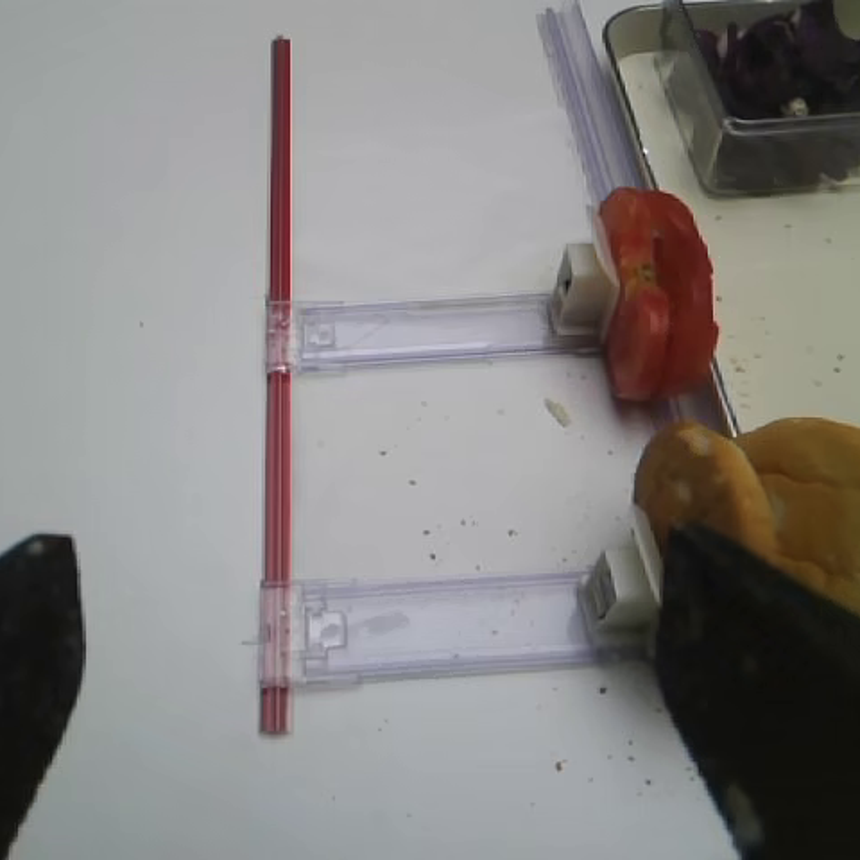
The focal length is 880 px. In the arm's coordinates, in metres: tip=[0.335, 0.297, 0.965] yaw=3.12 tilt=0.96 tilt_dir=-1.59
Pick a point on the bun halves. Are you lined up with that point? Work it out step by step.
Bun halves: at (794, 511)
Where the gripper would land if lowered vertically: (366, 817)
Gap right in the picture ≈ 0.136 m
Gap up in the picture ≈ 0.078 m
Picture right, in the arm's axes = (cos(yaw), sin(yaw)) = (cos(3.12), sin(3.12)) = (-1.000, 0.022)
Picture up, in the arm's axes = (-sin(yaw), cos(yaw)) = (-0.022, -1.000)
Move = gap right · picture right + gap up · picture up = 0.136 · (-1.000, 0.022) + 0.078 · (-0.022, -1.000) = (-0.138, -0.075) m
Goal = tip + move = (0.335, 0.297) + (-0.138, -0.075) = (0.197, 0.222) m
Length of the move = √((-0.138)² + (-0.075)²) = 0.157 m
Lined up (within 0.02 m)? 0.157 ≥ 0.02, so no
